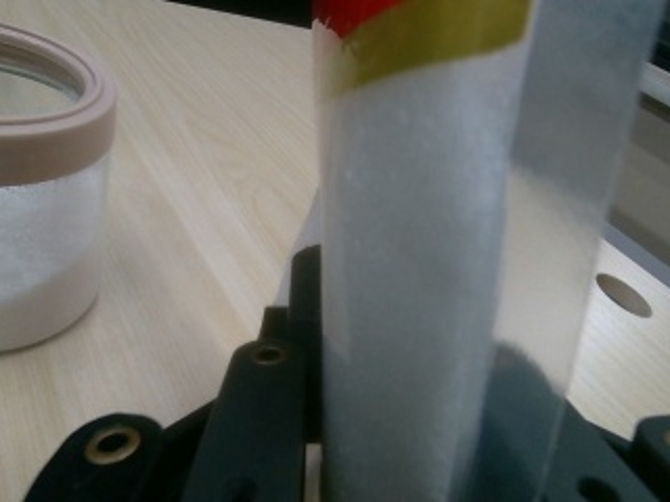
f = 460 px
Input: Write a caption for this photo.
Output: A black gripper holds a translucent item with red and gold at its top, near a pink-rimmed container on a pale wooden table.
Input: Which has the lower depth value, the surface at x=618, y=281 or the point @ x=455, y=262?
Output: the point @ x=455, y=262
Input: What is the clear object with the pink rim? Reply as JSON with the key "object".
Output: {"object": "container"}
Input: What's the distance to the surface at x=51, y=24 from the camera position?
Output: 378 mm
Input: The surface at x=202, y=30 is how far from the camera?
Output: 506 mm
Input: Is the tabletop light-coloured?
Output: Yes, the tabletop is a light wood colour.
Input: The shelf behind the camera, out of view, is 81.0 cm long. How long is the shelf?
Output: The shelf is 81.0 cm long.
